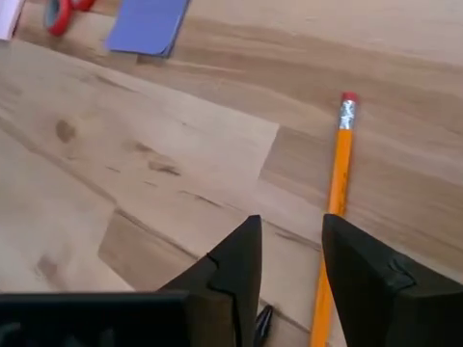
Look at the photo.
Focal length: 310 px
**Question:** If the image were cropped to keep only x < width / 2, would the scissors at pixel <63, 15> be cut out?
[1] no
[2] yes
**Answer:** 1

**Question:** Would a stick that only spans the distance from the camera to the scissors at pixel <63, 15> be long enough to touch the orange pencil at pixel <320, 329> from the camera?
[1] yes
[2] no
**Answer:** 1

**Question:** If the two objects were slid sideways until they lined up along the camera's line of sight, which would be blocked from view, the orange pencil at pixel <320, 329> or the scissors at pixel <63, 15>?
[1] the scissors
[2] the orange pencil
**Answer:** 1

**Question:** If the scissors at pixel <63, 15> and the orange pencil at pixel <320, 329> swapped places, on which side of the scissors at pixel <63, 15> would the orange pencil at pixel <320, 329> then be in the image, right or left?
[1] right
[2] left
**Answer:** 2

